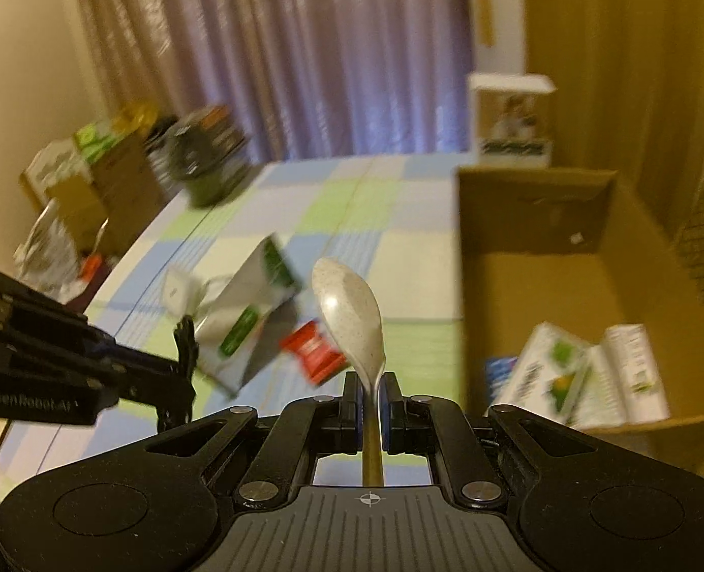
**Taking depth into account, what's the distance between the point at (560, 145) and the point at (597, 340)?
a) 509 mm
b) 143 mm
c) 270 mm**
a)

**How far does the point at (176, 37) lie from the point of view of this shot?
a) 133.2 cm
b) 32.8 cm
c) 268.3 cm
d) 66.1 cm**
a)

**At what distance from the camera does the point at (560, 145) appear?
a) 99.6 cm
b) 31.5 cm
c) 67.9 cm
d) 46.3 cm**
c)

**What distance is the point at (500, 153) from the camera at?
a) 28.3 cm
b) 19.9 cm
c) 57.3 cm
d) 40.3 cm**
c)

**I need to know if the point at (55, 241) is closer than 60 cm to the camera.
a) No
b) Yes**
a)

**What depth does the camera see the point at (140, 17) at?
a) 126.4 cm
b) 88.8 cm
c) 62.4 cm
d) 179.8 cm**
a)

